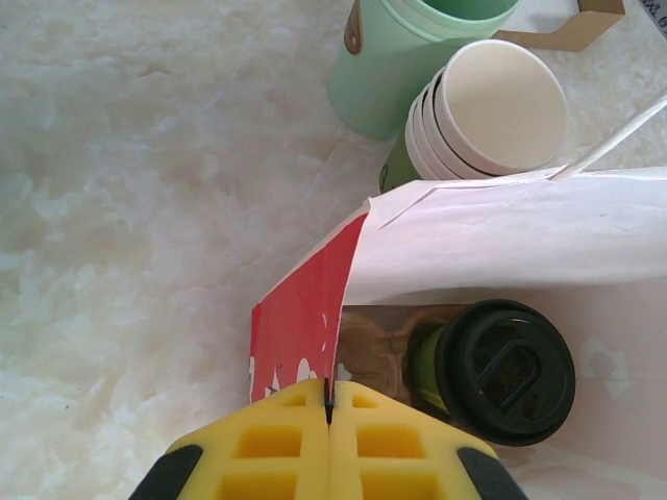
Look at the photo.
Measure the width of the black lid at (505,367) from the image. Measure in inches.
about 3.2 in
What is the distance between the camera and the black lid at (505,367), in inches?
about 9.6 in
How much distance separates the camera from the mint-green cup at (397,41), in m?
about 0.285 m
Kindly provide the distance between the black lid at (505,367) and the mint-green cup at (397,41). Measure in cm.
about 22.8 cm
